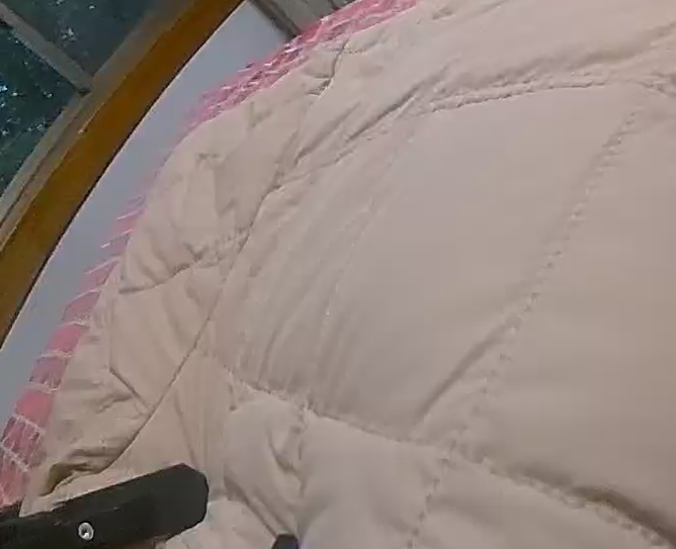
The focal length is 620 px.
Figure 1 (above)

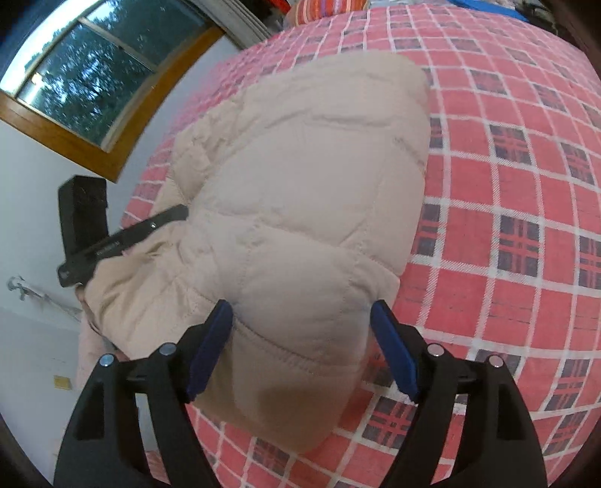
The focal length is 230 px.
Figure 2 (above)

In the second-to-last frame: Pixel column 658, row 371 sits 87 millimetres from the camera.
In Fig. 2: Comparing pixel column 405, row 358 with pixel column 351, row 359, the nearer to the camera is pixel column 405, row 358.
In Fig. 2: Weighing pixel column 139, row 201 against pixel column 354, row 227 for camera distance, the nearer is pixel column 354, row 227.
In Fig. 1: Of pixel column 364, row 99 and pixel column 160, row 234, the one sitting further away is pixel column 160, row 234.
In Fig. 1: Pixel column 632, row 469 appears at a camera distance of 79 millimetres.
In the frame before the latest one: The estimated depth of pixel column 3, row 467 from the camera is 852 millimetres.
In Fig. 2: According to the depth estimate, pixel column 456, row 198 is 155 millimetres from the camera.
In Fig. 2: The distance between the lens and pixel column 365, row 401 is 148 millimetres.
